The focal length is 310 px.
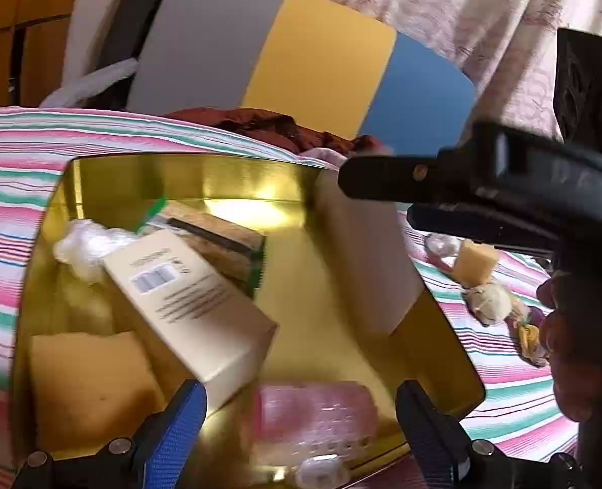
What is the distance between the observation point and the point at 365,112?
93.5 centimetres

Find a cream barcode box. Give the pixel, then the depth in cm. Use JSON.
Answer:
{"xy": [190, 298], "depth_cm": 14.7}

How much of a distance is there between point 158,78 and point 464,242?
94.7 cm

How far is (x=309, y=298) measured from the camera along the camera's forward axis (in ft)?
0.841

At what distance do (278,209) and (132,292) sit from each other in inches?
8.60

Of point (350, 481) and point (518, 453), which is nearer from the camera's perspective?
point (350, 481)

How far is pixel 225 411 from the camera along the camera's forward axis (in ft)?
0.522

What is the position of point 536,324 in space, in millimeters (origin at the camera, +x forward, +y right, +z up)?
(391, 383, -110)

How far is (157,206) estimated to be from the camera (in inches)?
9.68

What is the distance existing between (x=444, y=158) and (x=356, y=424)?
0.134 m

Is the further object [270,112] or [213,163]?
[270,112]

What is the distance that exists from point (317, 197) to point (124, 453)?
31.9cm

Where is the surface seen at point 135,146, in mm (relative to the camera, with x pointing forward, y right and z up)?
(350, -209, 135)

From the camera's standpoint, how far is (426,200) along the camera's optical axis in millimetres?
103

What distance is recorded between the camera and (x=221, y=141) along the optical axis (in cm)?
42.5

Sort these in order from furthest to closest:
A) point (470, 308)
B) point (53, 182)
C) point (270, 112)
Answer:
point (270, 112)
point (470, 308)
point (53, 182)

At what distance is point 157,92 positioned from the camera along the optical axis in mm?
835

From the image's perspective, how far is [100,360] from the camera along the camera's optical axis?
0.121 meters
